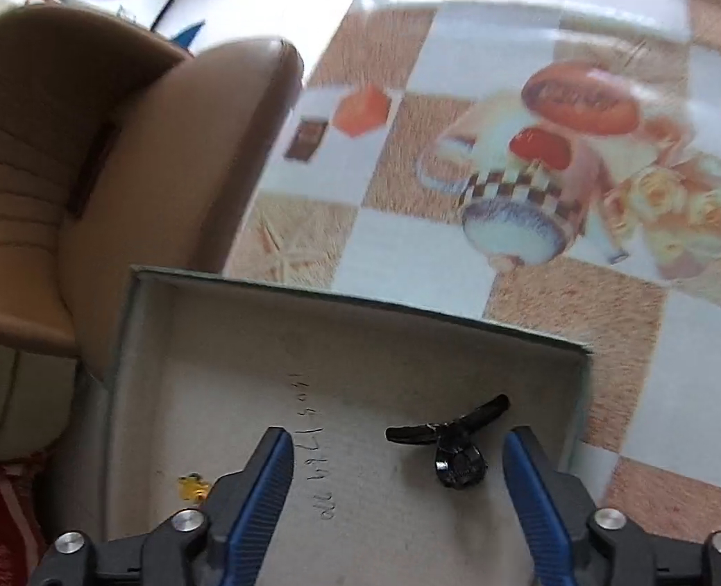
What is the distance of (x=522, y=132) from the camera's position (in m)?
0.164

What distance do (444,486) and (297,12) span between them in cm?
140.6

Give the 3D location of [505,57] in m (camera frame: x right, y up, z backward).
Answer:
(0.066, 0.114, -0.174)

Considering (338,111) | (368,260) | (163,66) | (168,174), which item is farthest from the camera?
(163,66)

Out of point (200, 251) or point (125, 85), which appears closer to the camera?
point (200, 251)

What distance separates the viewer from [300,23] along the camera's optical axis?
1113 mm

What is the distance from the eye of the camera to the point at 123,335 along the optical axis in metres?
0.200

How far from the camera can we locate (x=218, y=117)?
453 millimetres

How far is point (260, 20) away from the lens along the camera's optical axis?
1213mm

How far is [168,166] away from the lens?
0.470 metres

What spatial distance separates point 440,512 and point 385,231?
11.6 cm

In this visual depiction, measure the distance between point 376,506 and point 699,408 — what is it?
0.130 meters

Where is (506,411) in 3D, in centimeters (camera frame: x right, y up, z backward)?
(5.2, -4.2, -14.1)

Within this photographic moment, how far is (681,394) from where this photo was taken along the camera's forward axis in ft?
0.385

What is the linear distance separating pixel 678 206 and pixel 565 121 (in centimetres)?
5.9

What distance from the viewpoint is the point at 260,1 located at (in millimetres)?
1251

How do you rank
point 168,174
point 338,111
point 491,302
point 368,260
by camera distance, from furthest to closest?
1. point 168,174
2. point 338,111
3. point 368,260
4. point 491,302

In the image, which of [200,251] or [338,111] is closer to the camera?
[338,111]

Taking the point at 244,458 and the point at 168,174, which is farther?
the point at 168,174

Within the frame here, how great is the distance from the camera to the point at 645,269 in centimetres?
13.2

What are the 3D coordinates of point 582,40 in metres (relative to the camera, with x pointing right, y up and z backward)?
(0.101, 0.124, -0.158)

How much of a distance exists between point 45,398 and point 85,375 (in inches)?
7.34

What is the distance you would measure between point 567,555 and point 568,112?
16.7cm
